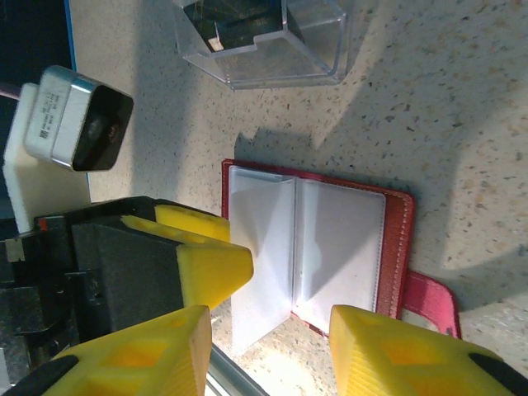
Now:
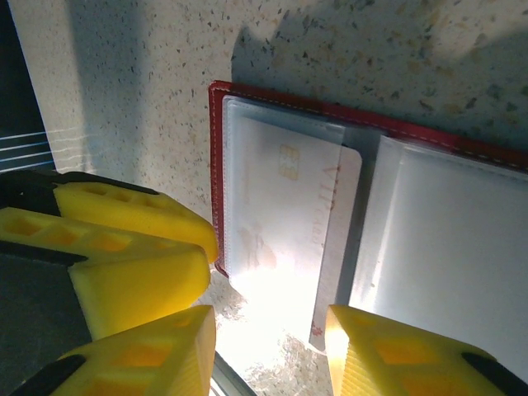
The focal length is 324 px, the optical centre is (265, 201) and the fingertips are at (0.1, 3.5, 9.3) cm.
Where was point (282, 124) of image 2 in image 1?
[256, 177]
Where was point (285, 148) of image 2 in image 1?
[257, 189]
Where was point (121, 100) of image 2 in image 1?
[164, 173]
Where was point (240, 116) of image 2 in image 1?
[237, 175]
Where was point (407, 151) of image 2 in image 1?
[306, 183]
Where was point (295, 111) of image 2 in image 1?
[262, 171]
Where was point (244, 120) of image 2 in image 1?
[239, 177]
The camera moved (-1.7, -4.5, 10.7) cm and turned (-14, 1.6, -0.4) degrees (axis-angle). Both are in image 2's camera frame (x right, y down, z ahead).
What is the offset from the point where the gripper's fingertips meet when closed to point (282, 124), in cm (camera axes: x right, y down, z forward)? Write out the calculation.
Match in image 1: (256, 177)
Lens distortion: small
With the camera's turn undone = (256, 177) rotated by (14, -1.6, 0.4) degrees = (247, 94)
Parallax in x = 247 - 282 = -35 px
Pixels from centre = 247 - 265 = -18 px
Depth = (focal length · move right - pixels from centre · move ahead) / parallax = (324 · (-1.7) - (-18) · 10.7) / (-35) = (-550.8 - (-192.6)) / (-35) = -358.2 / (-35) = 10.2 cm
Right of the camera = (x - centre x) · depth / focal length = (282 - 265) · 10.2 / 324 = 0.5 cm
Down from the camera = (y - centre y) · depth / focal length = (124 - 201) · 10.2 / 324 = -2.4 cm
From the fingertips = (right, down, depth) - fingertips = (0.5, -2.4, 10.2) - (0.1, 3.5, 9.3) = (0.4, -5.9, 0.9) cm
Between the fingers? no
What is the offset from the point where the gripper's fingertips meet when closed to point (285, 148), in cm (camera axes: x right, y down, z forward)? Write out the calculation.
Match in image 1: (257, 189)
Lens distortion: small
With the camera's turn undone = (257, 189) rotated by (14, -1.6, 0.4) degrees = (248, 107)
Parallax in y = 107 - 148 = -41 px
Pixels from centre = 107 - 201 = -94 px
Depth = (focal length · move down - pixels from centre · move ahead) / parallax = (324 · (-4.5) - (-94) · 10.7) / (-41) = (-1458 - (-1005.8)) / (-41) = -452.2 / (-41) = 11.0 cm
Right of the camera = (x - centre x) · depth / focal length = (285 - 265) · 11.0 / 324 = 0.7 cm
Down from the camera = (y - centre y) · depth / focal length = (148 - 201) · 11.0 / 324 = -1.8 cm
From the fingertips = (right, down, depth) - fingertips = (0.7, -1.8, 11.0) - (0.1, 3.5, 9.3) = (0.6, -5.3, 1.7) cm
Between the fingers? no
